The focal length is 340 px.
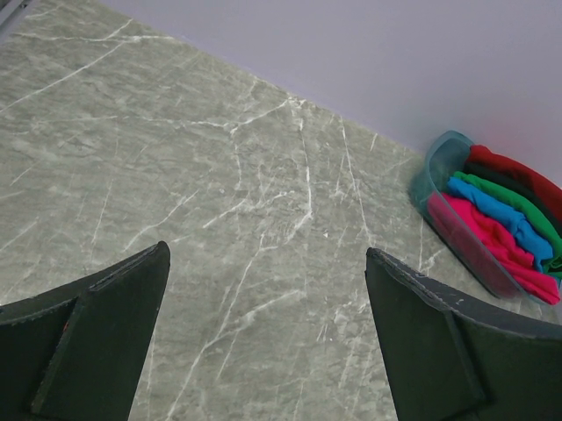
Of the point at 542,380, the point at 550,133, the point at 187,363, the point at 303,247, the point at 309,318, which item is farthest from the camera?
the point at 550,133

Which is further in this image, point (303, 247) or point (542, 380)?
point (303, 247)

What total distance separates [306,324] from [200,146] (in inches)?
11.72

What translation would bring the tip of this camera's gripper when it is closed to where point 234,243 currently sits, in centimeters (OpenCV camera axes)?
(-5.6, 2.4, 31.7)

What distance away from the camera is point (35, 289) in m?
0.342

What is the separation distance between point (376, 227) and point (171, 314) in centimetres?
37.6

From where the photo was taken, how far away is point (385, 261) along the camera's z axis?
122 millimetres

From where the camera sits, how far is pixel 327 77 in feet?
2.116

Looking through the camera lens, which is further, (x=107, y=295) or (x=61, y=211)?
(x=61, y=211)

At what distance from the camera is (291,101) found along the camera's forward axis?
25.94 inches

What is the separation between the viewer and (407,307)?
10.0cm

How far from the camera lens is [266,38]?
23.24 inches

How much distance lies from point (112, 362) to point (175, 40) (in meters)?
0.611

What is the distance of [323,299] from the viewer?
0.491 meters

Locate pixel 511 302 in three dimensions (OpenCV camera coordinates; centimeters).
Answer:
(47.1, 18.2, 69.1)

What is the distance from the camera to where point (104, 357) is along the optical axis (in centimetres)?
9.5

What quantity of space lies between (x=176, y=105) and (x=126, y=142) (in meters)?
0.109

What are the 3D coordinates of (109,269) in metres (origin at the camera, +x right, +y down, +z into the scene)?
(-0.055, 0.018, 0.110)

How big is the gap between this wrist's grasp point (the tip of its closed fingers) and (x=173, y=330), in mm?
284

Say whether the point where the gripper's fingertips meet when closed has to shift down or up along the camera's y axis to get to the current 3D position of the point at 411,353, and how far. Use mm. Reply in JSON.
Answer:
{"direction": "down", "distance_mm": 22}

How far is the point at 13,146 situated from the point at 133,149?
13.0cm

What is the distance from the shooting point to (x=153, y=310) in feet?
0.432

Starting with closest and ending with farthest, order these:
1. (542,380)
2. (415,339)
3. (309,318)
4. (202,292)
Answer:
(542,380)
(415,339)
(202,292)
(309,318)

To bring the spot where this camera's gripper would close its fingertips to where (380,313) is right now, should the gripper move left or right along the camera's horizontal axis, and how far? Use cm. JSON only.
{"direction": "right", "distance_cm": 4.3}

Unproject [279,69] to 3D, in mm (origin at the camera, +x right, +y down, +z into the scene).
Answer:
(0, -267, 638)

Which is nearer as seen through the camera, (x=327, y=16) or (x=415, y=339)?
(x=415, y=339)

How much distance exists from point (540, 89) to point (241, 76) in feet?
1.820
